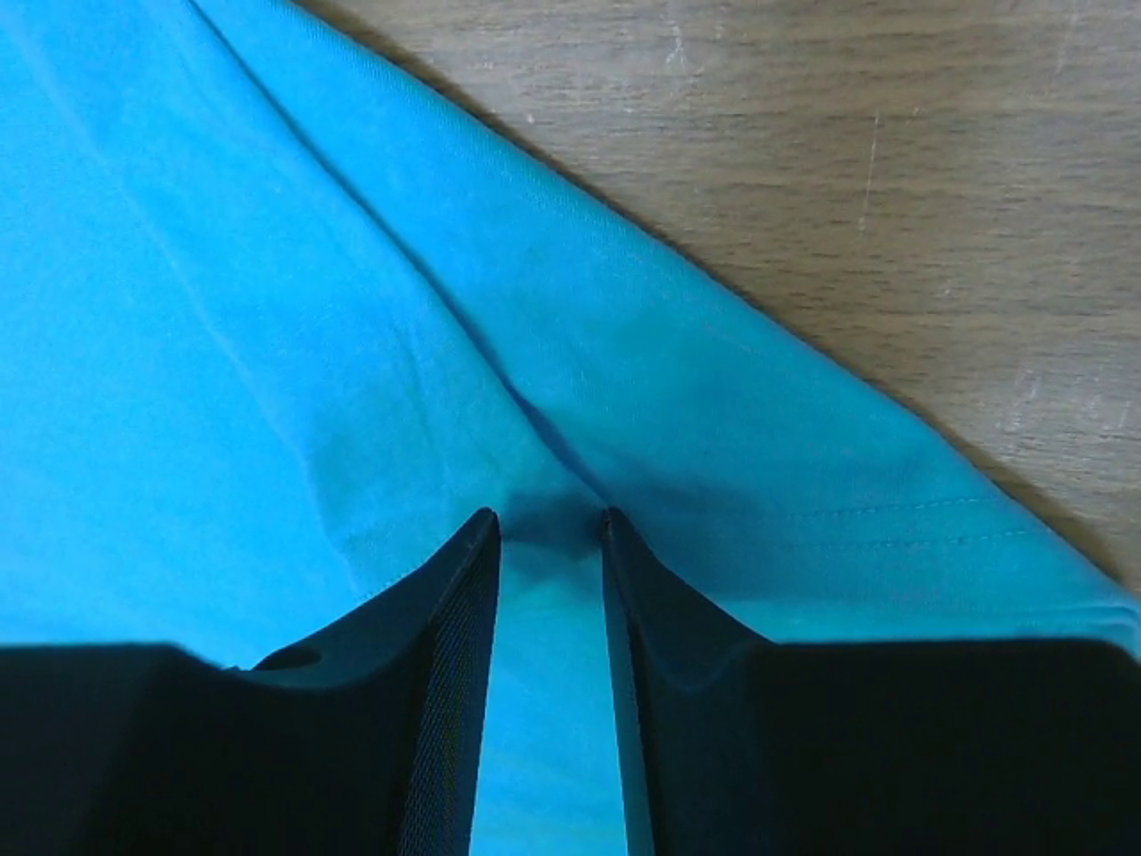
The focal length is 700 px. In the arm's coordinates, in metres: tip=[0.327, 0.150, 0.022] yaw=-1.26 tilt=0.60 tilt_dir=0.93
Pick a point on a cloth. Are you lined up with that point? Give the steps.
Cloth: at (270, 321)
Where the gripper would land, going straight down: (552, 518)
Error right in the image ≈ -0.065 m
Error up in the image ≈ 0.039 m
Image right, in the arm's axes = (cos(yaw), sin(yaw)) = (cos(-1.26), sin(-1.26)) = (0.306, -0.952)
Image up, in the arm's axes = (-sin(yaw), cos(yaw)) = (0.952, 0.306)
Move = error right × image right + error up × image up = -0.065 × (0.306, -0.952) + 0.039 × (0.952, 0.306) = (0.017, 0.074) m
Goal = tip + move = (0.327, 0.150) + (0.017, 0.074) = (0.344, 0.224) m
Length of the move = √(0.017² + 0.074²) = 0.076 m
Lined up (within 0.02 m)? 0.076 ≥ 0.02, so no
